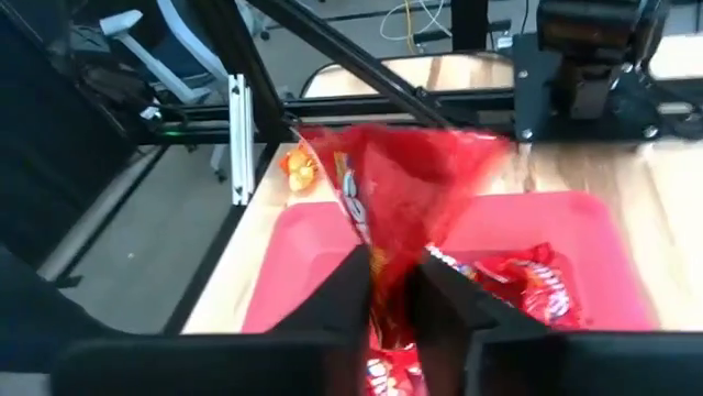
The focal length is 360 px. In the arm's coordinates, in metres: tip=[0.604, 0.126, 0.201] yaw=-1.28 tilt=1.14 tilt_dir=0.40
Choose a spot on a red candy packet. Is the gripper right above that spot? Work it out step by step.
Red candy packet: pixel (409, 184)
Spot straight below the gripper: (393, 258)
Error right in the image ≈ 0.008 m
Error up in the image ≈ 0.004 m
Image right, in the arm's axes = (cos(yaw), sin(yaw)) = (cos(-1.28), sin(-1.28)) = (0.287, -0.958)
Image up, in the arm's axes = (-sin(yaw), cos(yaw)) = (0.958, 0.287)
Move = error right × image right + error up × image up = 0.008 × (0.287, -0.958) + 0.004 × (0.958, 0.287) = (0.006, -0.007) m
Target = tip + move = (0.604, 0.126) + (0.006, -0.007) = (0.610, 0.119) m
Length of the move = √(0.006² + (-0.007)²) = 0.009 m
Lined up (within 0.02 m)? 0.009 < 0.02, so yes
